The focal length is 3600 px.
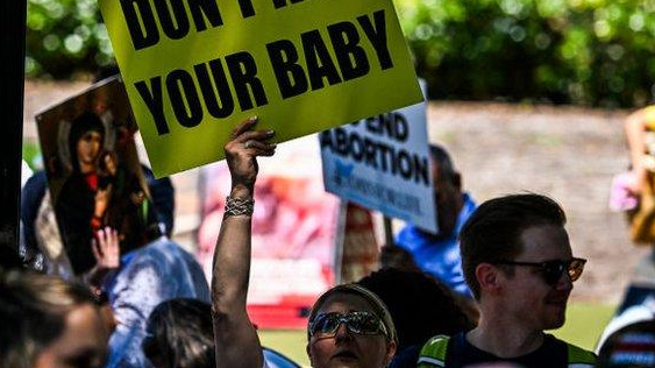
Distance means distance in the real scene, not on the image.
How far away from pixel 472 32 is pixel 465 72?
789mm

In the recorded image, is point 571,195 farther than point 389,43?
Yes

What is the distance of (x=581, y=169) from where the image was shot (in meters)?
36.8

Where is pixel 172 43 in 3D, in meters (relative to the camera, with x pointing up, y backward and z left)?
(0.36, -9.26, 0.40)

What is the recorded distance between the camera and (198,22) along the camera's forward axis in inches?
365

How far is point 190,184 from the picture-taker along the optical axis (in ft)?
111

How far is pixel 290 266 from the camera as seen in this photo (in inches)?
941

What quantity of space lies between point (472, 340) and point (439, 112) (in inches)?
1449

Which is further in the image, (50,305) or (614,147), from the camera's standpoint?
(614,147)

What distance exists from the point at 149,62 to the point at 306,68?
0.41 m

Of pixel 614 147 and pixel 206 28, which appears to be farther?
pixel 614 147

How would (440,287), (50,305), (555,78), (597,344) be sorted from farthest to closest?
(555,78) > (597,344) > (440,287) > (50,305)

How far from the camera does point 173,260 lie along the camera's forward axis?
13.0 metres

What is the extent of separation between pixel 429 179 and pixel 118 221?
2912mm

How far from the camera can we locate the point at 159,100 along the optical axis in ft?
30.3

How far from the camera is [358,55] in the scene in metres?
9.45

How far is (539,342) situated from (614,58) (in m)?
38.1

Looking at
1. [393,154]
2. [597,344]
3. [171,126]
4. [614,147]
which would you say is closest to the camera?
[171,126]

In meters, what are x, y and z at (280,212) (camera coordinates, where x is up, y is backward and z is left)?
(-0.19, -24.22, 0.31)

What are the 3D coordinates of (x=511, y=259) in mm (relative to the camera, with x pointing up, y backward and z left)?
(-172, -8240, -421)

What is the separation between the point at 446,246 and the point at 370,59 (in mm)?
6280

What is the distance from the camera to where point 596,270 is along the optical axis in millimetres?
28511

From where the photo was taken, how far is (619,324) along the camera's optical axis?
703 inches
